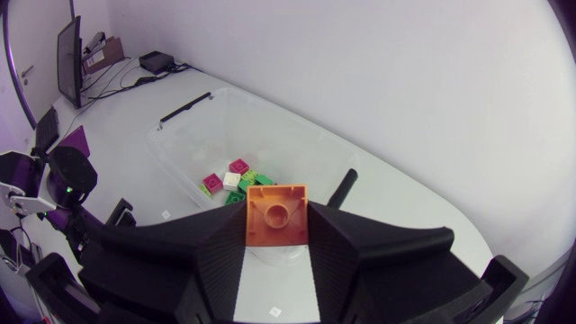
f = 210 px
Q: What distance separates the spot at (272, 209) from the camera?
A: It's roughly 102 mm from the lens.
Q: What distance separates the spot at (210, 11) from the camera?
A: It's roughly 589 mm from the lens.
Q: What distance separates the spot at (265, 64) from the camera?
A: It's roughly 603 mm from the lens.
Q: What distance separates the spot at (252, 109) from the camera?
A: It's roughly 354 mm from the lens.
Q: What distance separates the spot at (281, 147) from the camera?
A: It's roughly 356 mm from the lens.
